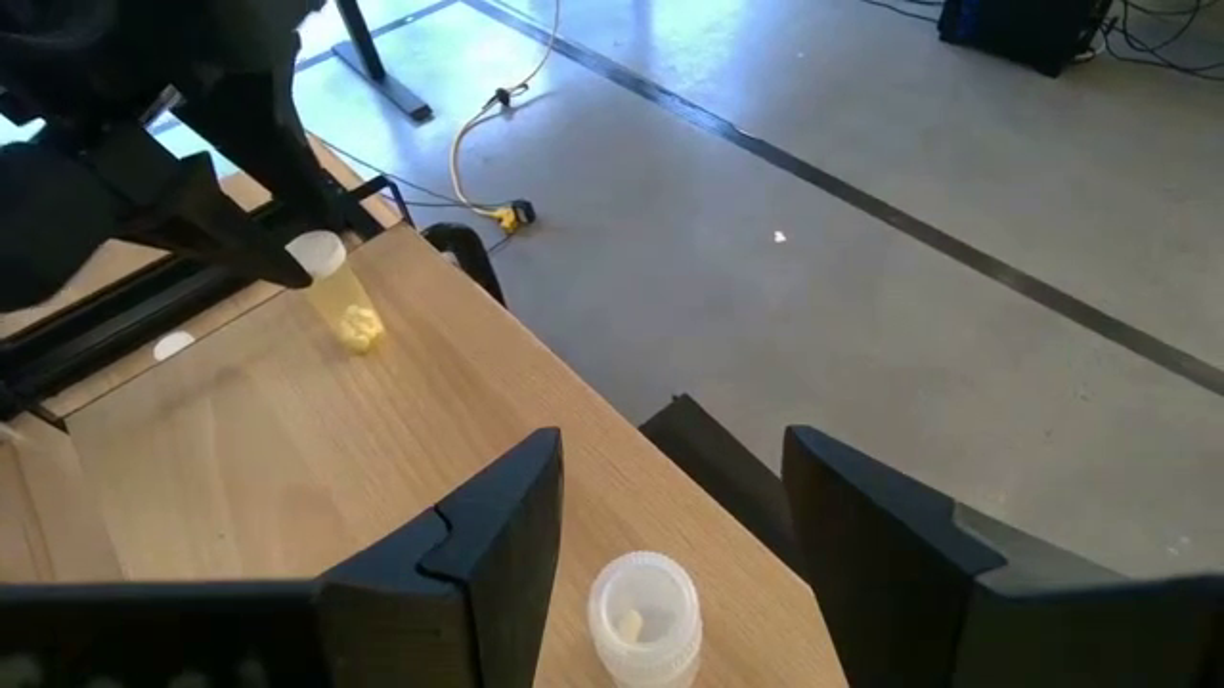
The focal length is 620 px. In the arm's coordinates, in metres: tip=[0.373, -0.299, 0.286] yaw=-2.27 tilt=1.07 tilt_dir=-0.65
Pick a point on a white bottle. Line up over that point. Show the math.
White bottle: at (641, 616)
Going straight down, the gripper lands at: (688, 606)
Error right in the picture ≈ -0.013 m
Error up in the picture ≈ -0.002 m
Picture right, in the arm's axes = (cos(yaw), sin(yaw)) = (cos(-2.27), sin(-2.27)) = (-0.644, -0.765)
Picture up, in the arm's axes = (-sin(yaw), cos(yaw)) = (0.765, -0.644)
Move = error right × picture right + error up × picture up = -0.013 × (-0.644, -0.765) + (-0.002) × (0.765, -0.644) = (0.007, 0.011) m
Target = tip + move = (0.373, -0.299) + (0.007, 0.011) = (0.380, -0.288) m
Distance to move = √(0.007² + 0.011²) = 0.013 m
Lined up to begin with (within 0.02 m)? 0.013 < 0.02, so yes
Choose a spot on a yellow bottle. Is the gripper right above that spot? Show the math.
Yellow bottle: at (345, 289)
Going straight down, the gripper lands at: (688, 606)
Error right in the picture ≈ -0.150 m
Error up in the picture ≈ 0.150 m
Picture right, in the arm's axes = (cos(yaw), sin(yaw)) = (cos(-2.27), sin(-2.27)) = (-0.644, -0.765)
Picture up, in the arm's axes = (-sin(yaw), cos(yaw)) = (0.765, -0.644)
Move = error right × picture right + error up × picture up = -0.150 × (-0.644, -0.765) + 0.150 × (0.765, -0.644) = (0.211, 0.018) m
Target = tip + move = (0.373, -0.299) + (0.211, 0.018) = (0.584, -0.281) m
Distance to move = √(0.211² + 0.018²) = 0.212 m
Lined up (within 0.02 m)? 0.212 ≥ 0.02, so no
